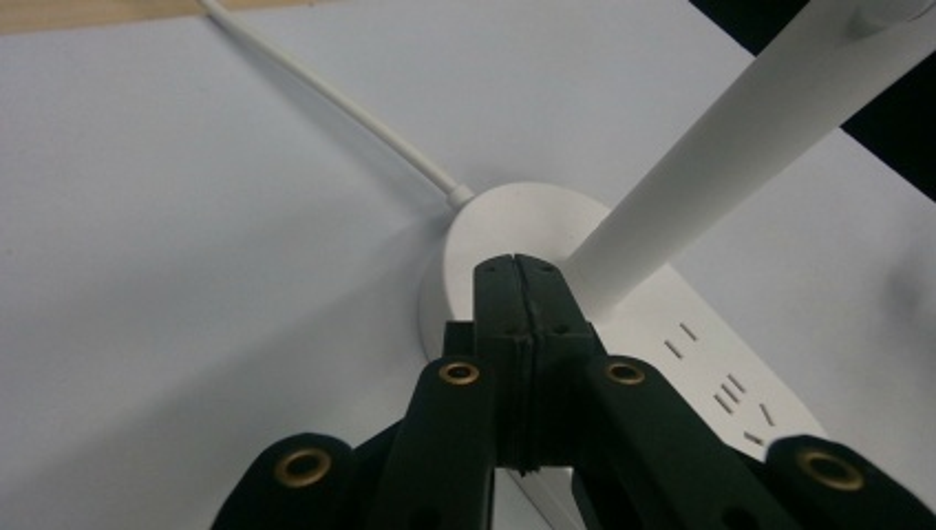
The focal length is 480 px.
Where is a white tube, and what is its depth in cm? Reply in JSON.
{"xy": [831, 62], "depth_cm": 8.7}
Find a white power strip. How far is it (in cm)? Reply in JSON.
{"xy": [528, 217], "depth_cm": 17.8}
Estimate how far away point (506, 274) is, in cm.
10.8
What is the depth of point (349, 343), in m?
0.160
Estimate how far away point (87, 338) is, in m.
0.133
